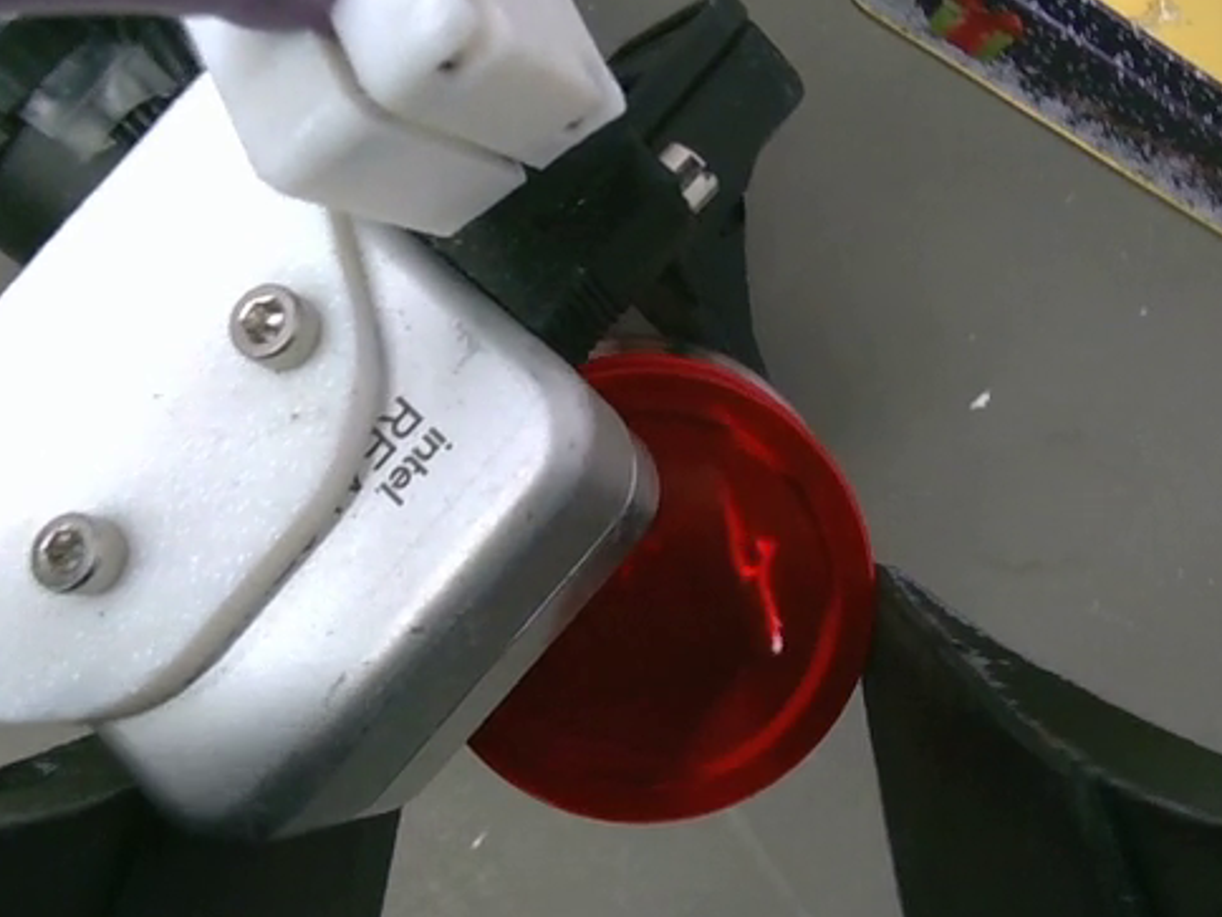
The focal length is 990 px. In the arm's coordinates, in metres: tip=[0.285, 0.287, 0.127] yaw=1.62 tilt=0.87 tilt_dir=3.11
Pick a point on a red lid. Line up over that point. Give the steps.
Red lid: at (710, 665)
Spot straight below the gripper: (644, 587)
Offset right in the image ≈ 0.007 m
Offset up in the image ≈ -0.007 m
Image right, in the arm's axes = (cos(yaw), sin(yaw)) = (cos(1.62), sin(1.62)) = (-0.049, 0.999)
Image up, in the arm's axes = (-sin(yaw), cos(yaw)) = (-0.999, -0.049)
Move = offset right × image right + offset up × image up = 0.007 × (-0.049, 0.999) + (-0.007) × (-0.999, -0.049) = (0.007, 0.007) m
Goal = tip + move = (0.285, 0.287) + (0.007, 0.007) = (0.292, 0.294) m
Length of the move = √(0.007² + 0.007²) = 0.010 m
Lined up before the move (within 0.02 m)? 0.010 < 0.02, so yes
